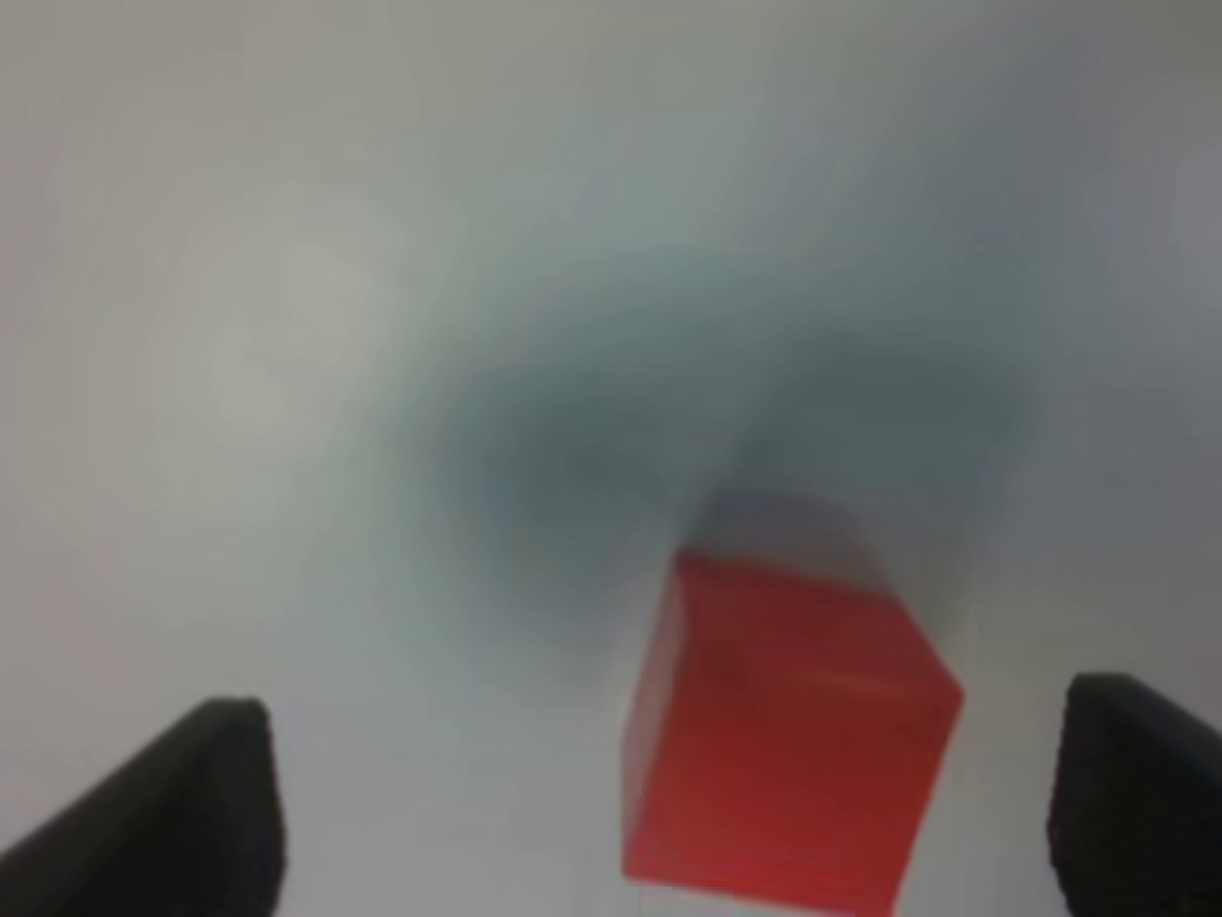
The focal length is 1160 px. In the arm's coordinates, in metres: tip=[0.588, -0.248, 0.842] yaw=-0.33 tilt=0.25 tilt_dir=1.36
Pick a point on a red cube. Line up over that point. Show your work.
Red cube: at (795, 755)
Where the gripper would land: (627, 570)
Error right in the image ≈ 0.023 m
Error up in the image ≈ -0.017 m
Image right, in the arm's axes = (cos(yaw), sin(yaw)) = (cos(-0.33), sin(-0.33)) = (0.946, -0.324)
Image up, in the arm's axes = (-sin(yaw), cos(yaw)) = (0.324, 0.946)
Move = error right × image right + error up × image up = 0.023 × (0.946, -0.324) + (-0.017) × (0.324, 0.946) = (0.016, -0.024) m
Goal = tip + move = (0.588, -0.248) + (0.016, -0.024) = (0.604, -0.272) m
Length of the move = √(0.016² + (-0.024)²) = 0.029 m
Already lined up (within 0.02 m)? 0.029 ≥ 0.02, so no
